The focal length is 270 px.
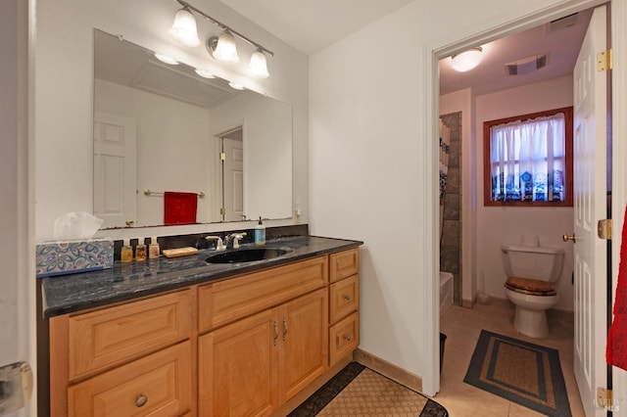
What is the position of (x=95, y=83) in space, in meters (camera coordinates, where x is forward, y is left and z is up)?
(1.30, 1.04, 0.60)

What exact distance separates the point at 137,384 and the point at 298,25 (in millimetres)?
2203

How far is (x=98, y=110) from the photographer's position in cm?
131

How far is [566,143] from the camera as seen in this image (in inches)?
103

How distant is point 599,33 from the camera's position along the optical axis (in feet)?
4.11

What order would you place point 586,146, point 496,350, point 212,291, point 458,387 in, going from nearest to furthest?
1. point 212,291
2. point 586,146
3. point 458,387
4. point 496,350

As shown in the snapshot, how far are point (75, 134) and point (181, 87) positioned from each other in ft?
1.99

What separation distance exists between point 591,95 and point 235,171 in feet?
6.48

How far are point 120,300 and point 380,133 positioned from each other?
1669 mm

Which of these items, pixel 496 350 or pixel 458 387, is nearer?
pixel 458 387

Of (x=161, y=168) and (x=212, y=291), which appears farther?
(x=161, y=168)

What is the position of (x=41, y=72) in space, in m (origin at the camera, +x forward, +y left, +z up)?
(1.15, 1.15, 0.57)

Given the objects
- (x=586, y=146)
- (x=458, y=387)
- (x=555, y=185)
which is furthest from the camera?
(x=555, y=185)

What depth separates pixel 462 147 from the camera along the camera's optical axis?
9.80 ft

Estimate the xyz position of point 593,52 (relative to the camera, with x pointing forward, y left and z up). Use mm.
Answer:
(1284, -1321, 738)

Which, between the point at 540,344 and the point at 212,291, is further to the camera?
the point at 540,344

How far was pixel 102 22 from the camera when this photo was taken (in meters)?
1.31

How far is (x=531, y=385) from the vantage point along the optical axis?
67.0 inches

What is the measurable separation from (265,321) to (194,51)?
1.59 meters

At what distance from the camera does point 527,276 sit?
262 cm

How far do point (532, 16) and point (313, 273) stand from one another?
5.62 ft

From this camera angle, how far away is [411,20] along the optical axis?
170 cm

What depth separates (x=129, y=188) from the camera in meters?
1.42
